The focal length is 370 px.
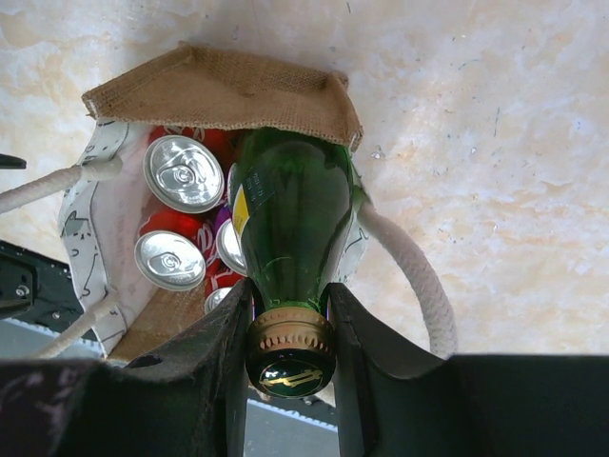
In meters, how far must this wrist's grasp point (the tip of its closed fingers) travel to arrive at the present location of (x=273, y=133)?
0.078

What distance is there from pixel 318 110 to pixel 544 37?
19.9 centimetres

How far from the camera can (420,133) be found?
32.2 cm

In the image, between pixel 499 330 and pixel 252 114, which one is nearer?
pixel 252 114

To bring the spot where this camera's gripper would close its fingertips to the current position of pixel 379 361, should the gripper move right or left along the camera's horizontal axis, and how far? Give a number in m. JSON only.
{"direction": "right", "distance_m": 0.018}

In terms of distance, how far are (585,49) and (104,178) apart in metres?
0.350

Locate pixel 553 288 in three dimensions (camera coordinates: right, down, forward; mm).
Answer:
(263, 60, 389)

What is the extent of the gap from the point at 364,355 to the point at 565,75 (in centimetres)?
32.2

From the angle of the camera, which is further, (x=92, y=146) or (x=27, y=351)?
(x=27, y=351)

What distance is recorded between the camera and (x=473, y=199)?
34.8 cm

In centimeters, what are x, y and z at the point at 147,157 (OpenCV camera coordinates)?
(-9.9, -4.7, 23.4)

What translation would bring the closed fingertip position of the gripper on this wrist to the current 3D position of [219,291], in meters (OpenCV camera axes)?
(-0.061, 0.025, 0.133)

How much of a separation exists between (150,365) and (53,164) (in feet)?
1.294

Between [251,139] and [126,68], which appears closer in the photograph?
[251,139]

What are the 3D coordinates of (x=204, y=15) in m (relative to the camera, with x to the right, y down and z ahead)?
(-0.079, -0.171, 0.292)

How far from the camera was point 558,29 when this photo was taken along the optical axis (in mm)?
273

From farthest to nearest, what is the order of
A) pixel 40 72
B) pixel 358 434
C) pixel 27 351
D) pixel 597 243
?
1. pixel 27 351
2. pixel 597 243
3. pixel 40 72
4. pixel 358 434

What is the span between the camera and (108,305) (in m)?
0.264

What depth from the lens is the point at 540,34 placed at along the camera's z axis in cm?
27.6

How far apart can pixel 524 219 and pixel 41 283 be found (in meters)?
0.552

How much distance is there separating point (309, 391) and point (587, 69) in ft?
1.073

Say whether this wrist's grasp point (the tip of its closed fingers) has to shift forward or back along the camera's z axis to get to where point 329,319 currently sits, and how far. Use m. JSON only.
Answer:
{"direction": "back", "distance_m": 0.029}

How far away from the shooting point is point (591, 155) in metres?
0.317

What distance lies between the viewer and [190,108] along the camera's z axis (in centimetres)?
20.0

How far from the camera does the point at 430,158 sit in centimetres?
33.3

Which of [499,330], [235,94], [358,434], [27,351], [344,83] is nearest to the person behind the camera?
[358,434]

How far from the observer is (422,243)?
37.8 cm
